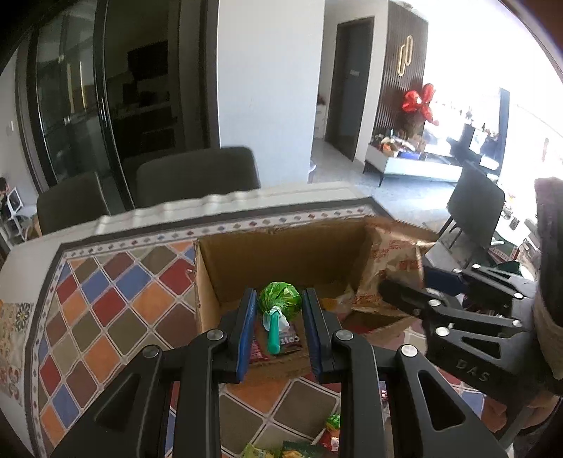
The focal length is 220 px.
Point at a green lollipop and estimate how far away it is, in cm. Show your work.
Pixel: (280, 299)
Opposite edges: (262, 320), (296, 314)
Apparent span = √((296 - 262)² + (320 - 314)²) = 35 px
Actual span ≈ 1.9 cm
Depth = focal length × actual span / apparent span = 220 × 1.9 / 35 = 11.9 cm
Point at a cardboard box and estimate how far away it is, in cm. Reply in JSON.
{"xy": [325, 256], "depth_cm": 30.4}
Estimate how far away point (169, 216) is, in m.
0.504
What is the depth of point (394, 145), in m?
1.897
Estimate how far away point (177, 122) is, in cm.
121.1
